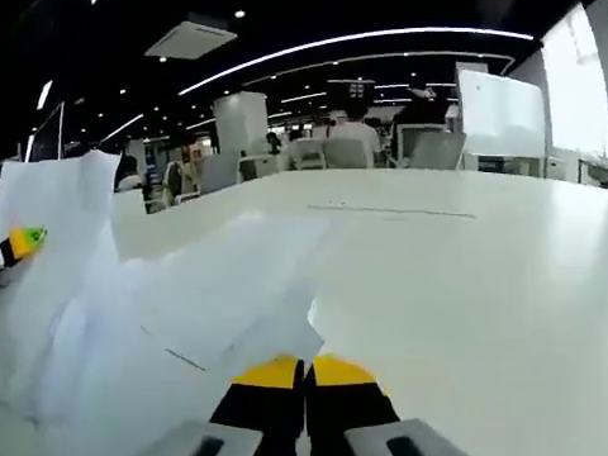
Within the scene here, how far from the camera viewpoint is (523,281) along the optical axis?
179 mm

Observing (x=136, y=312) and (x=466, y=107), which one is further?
(x=466, y=107)

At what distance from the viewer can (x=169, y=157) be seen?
4935 mm

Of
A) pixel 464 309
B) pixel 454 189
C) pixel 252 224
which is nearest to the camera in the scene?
pixel 464 309

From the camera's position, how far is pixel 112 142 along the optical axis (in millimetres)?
4824

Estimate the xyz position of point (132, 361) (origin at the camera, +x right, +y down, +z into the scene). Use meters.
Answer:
(-0.123, 0.094, 0.144)

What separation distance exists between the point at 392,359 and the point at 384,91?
615.9 centimetres

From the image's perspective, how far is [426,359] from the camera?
132mm

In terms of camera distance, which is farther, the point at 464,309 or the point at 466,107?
the point at 466,107

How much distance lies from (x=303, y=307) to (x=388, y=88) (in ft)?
20.11

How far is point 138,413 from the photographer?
103 mm

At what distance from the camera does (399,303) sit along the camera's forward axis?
190 mm

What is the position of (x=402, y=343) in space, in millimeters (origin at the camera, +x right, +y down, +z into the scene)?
(62, 72, 149)

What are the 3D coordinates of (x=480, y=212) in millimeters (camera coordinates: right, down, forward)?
(298, -29, 379)

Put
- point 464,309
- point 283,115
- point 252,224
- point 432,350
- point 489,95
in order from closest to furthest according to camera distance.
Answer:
point 432,350 < point 464,309 < point 252,224 < point 489,95 < point 283,115

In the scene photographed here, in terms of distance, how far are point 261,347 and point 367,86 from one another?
3.20m

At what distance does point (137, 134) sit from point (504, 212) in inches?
250.96

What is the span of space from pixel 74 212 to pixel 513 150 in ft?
7.51

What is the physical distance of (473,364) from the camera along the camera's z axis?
0.12m

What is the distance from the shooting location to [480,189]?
1.765 ft

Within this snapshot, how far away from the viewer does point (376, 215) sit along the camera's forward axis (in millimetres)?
407

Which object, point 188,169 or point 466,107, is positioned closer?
point 466,107

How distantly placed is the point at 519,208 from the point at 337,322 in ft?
1.44
